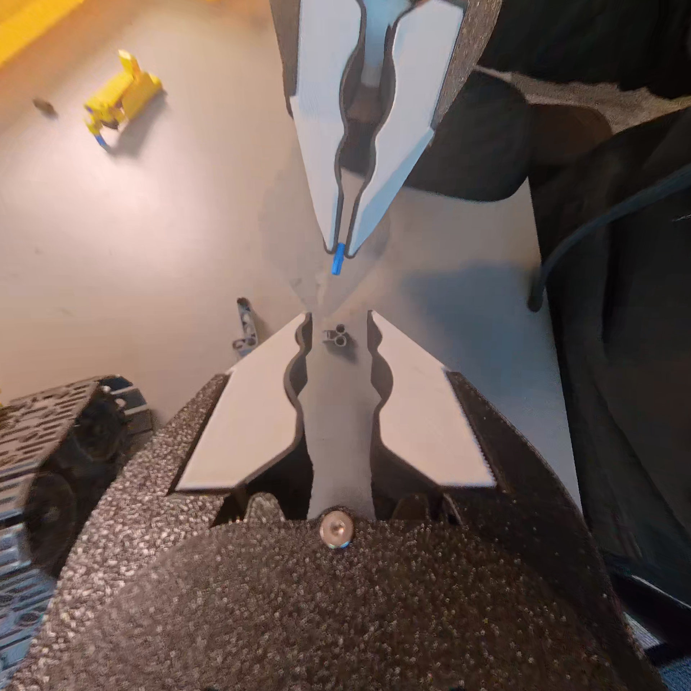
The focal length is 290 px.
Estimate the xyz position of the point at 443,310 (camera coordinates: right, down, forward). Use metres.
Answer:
(0.069, -0.025, 0.203)

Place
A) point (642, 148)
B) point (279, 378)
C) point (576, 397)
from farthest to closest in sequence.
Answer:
1. point (642, 148)
2. point (576, 397)
3. point (279, 378)

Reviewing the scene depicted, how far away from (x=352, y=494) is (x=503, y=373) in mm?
125

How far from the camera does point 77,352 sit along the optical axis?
6.72 inches

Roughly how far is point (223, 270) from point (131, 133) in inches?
5.38

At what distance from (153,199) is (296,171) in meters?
0.104

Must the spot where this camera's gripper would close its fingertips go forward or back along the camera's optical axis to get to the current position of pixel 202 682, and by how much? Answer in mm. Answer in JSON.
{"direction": "back", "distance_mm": 116}

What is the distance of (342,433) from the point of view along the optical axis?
173 millimetres

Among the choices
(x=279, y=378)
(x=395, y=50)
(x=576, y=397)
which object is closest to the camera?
(x=279, y=378)

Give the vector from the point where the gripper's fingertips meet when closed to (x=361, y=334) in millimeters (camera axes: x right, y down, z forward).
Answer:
(11, 7, 39)

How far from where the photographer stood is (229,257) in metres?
0.198

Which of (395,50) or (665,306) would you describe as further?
(665,306)

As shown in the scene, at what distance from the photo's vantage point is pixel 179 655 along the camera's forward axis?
0.039m

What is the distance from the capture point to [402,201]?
0.741 feet

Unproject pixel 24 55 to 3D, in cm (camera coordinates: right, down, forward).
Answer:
(-25.3, -22.8, 22.8)

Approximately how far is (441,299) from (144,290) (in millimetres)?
197

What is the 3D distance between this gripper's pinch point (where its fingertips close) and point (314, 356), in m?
0.043

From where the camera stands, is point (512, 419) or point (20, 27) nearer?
point (512, 419)

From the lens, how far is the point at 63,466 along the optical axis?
12.2 cm

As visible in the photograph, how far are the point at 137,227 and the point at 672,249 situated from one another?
319mm

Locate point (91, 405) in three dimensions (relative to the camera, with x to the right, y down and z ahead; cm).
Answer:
(-12.5, 2.9, 14.3)

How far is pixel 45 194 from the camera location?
7.76 inches

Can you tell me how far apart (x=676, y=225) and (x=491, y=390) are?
129mm

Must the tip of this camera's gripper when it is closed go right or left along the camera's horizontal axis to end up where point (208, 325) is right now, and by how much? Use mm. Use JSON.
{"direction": "left", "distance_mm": 86}

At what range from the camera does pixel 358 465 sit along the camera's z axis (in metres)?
0.169

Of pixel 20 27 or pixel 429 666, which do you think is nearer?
pixel 429 666

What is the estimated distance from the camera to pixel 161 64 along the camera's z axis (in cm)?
24.1
